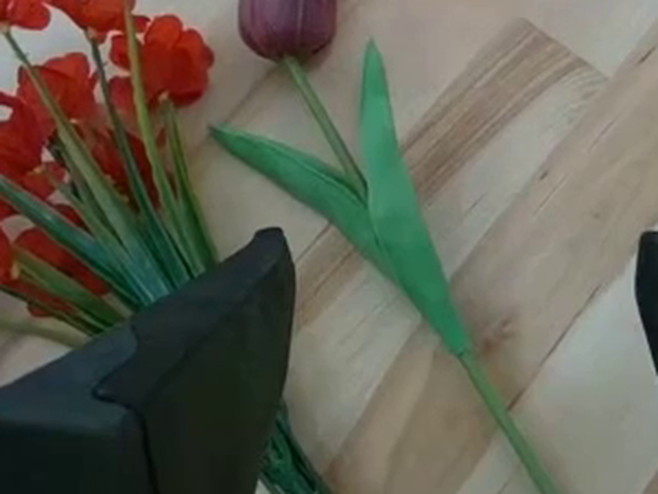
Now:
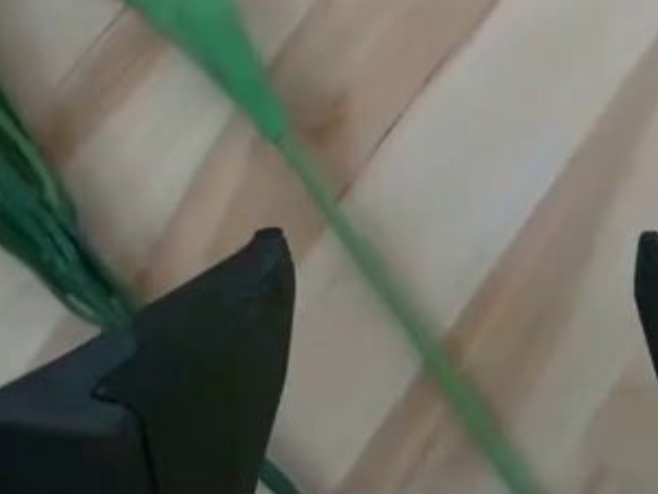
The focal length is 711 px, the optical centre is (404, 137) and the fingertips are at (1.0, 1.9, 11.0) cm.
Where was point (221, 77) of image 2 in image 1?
[413, 296]
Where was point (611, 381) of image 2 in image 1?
out of view
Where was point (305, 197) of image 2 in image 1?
[480, 407]
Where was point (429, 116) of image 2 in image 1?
[589, 338]
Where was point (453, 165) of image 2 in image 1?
[611, 384]
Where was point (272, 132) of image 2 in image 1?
[457, 349]
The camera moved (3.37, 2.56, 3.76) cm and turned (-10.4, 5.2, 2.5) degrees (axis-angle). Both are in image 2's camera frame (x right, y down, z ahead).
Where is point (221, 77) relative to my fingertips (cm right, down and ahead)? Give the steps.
In image 1: (413, 296)
Lens distortion: small
Without the rotation = (413, 296) rotated by (10.4, -5.2, -2.5) degrees = (353, 165)
Disparity in x = 353 - 221 = 132 px
Pixels from centre = 353 - 404 = -51 px
Depth = (focal length * move right - pixels from centre * move ahead) / disparity = (711 * 3.37 - (-51) * 3.76) / 132 = (2396.07 - (-191.76)) / 132 = 2587.83 / 132 = 19.6 cm
Right of the camera = (x - centre x) * depth / focal length = (221 - 404) * 19.6 / 711 = -5.0 cm
Down from the camera = (y - centre y) * depth / focal length = (77 - 137) * 19.6 / 711 = -1.7 cm
From the fingertips = (right, down, depth) - fingertips = (-5.0, -1.7, 19.6) - (1.0, 1.9, 11.0) = (-6.0, -3.6, 8.6) cm
Would the fingertips close on that exact spot? no
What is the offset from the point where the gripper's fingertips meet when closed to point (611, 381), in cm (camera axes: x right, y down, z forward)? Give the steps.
In image 1: out of view, so can't triangulate
Depth: about 19.7 cm
Right of the camera = (x - centre x) * depth / focal length = (611 - 404) * 19.7 / 711 = 5.7 cm
Down from the camera = (y - centre y) * depth / focal length = (381 - 137) * 19.7 / 711 = 6.8 cm
From the fingertips = (right, down, depth) - fingertips = (5.7, 6.8, 19.7) - (1.0, 1.9, 11.0) = (4.7, 4.9, 8.7) cm
Would the fingertips close on that exact spot? no
